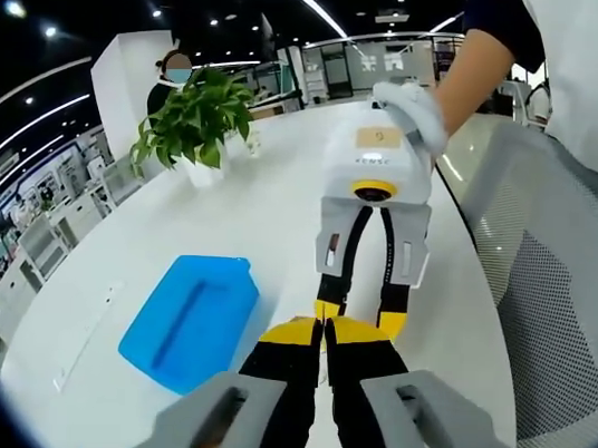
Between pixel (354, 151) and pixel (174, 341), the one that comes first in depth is pixel (354, 151).
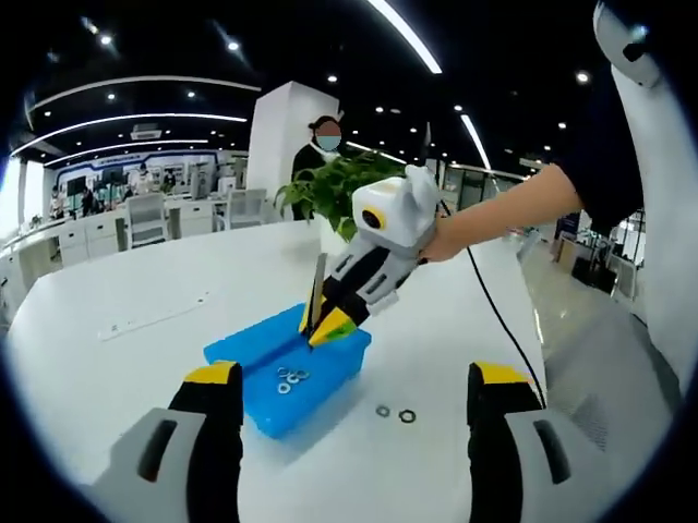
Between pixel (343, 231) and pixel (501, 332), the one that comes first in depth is pixel (501, 332).
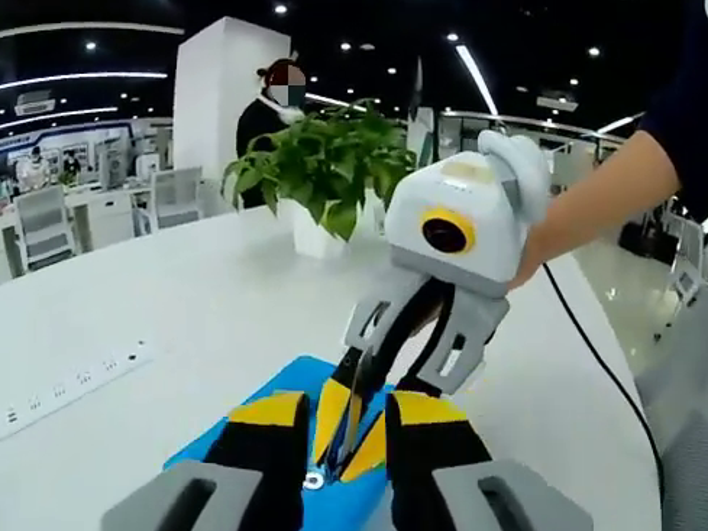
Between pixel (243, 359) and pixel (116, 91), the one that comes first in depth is pixel (243, 359).
